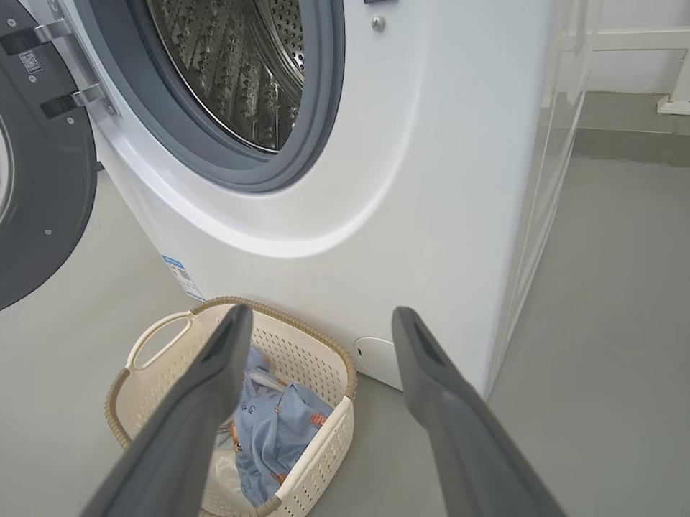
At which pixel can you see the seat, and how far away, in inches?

Seat not found

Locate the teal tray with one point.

Not visible

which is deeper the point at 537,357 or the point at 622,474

The point at 537,357

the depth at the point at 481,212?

9.6 in

